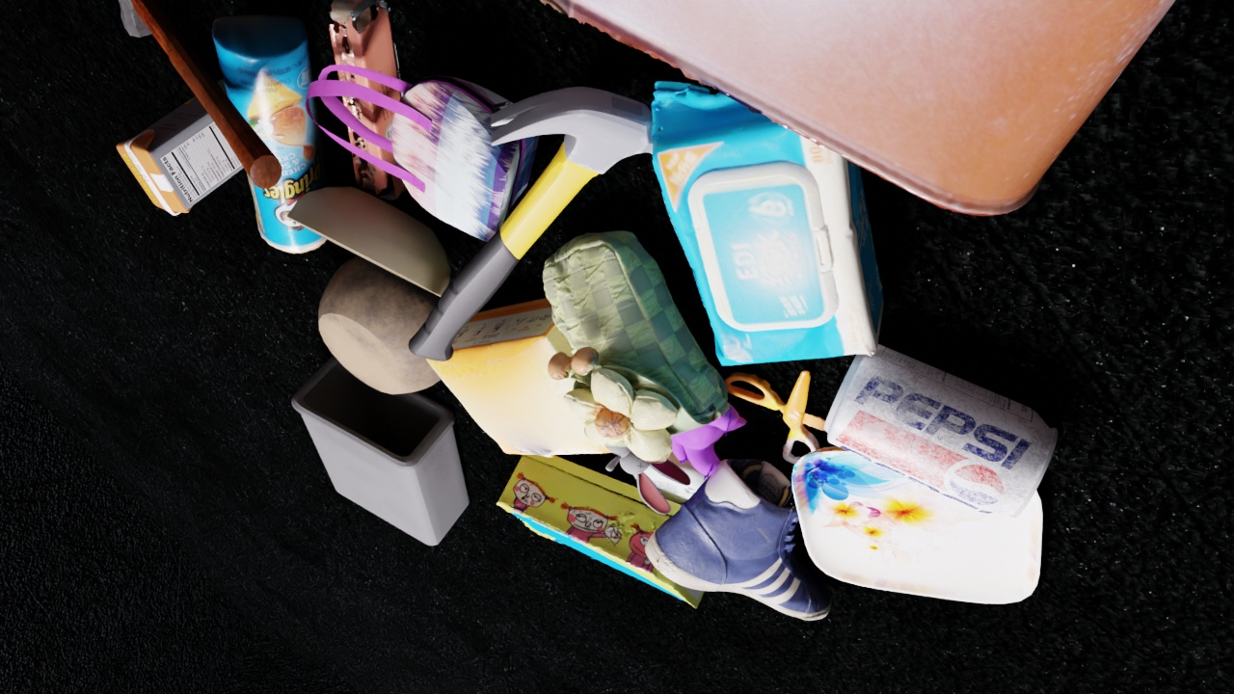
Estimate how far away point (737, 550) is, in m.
0.779
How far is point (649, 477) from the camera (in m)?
0.764
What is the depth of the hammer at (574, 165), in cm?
66.1
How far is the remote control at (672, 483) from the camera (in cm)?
87.7
